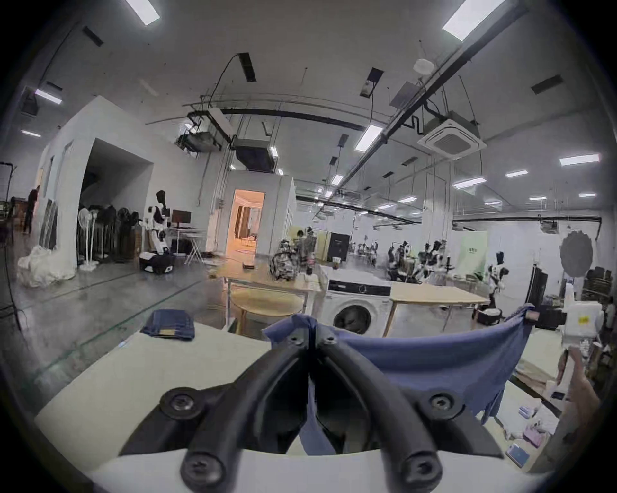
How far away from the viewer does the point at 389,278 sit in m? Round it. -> 6.4 metres, roughly.
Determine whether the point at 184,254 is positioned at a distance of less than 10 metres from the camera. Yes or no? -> yes
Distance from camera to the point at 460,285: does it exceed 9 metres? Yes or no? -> no
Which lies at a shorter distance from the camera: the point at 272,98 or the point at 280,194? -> the point at 272,98
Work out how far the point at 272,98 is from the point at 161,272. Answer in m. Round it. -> Just about 5.5 metres.
